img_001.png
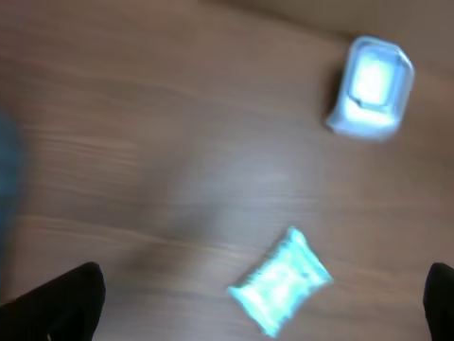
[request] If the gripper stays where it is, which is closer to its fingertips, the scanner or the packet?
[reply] The packet
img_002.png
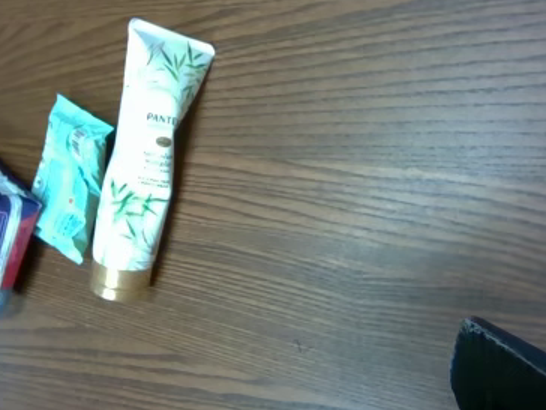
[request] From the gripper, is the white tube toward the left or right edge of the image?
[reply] Left
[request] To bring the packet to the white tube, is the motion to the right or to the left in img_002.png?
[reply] Right
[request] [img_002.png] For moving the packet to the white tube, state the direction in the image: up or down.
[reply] Up
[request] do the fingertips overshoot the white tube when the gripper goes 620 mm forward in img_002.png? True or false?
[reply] True
